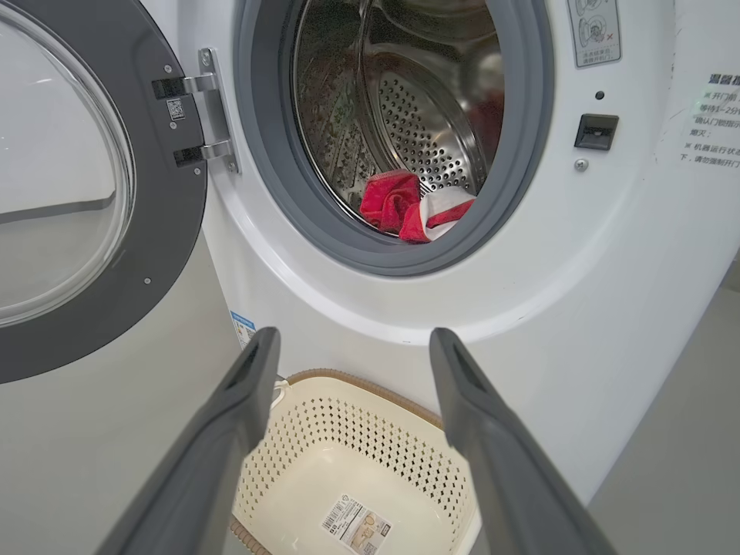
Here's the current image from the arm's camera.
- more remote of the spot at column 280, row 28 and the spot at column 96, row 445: the spot at column 96, row 445
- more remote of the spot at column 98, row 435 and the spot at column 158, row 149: the spot at column 98, row 435
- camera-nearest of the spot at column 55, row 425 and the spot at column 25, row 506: the spot at column 25, row 506
